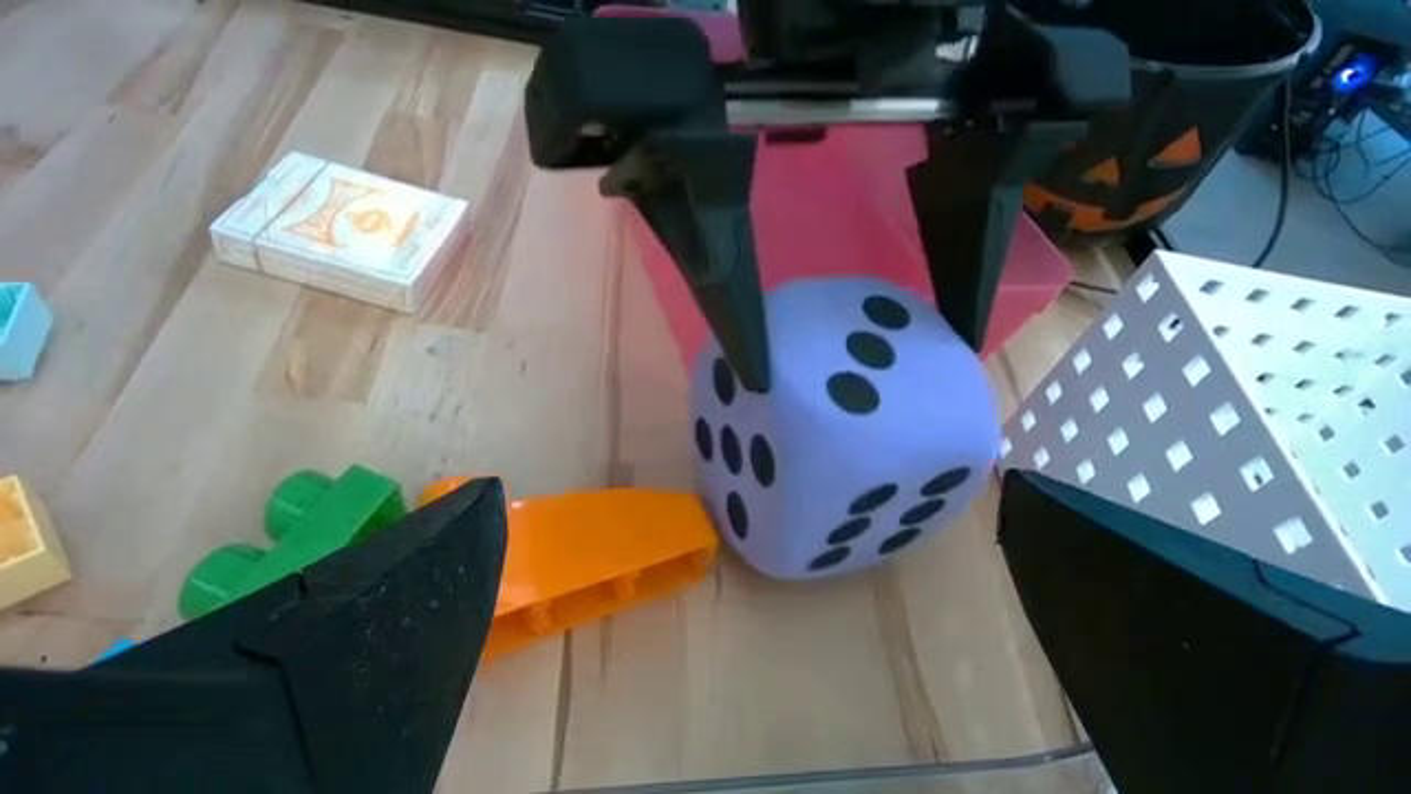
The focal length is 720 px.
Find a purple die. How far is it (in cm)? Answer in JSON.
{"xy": [845, 462], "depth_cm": 21.1}
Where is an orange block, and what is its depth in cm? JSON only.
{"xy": [609, 548], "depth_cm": 24.0}
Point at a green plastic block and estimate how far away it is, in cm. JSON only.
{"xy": [325, 510], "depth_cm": 22.7}
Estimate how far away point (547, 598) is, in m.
0.23
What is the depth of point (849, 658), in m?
0.26
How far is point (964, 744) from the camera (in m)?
0.25
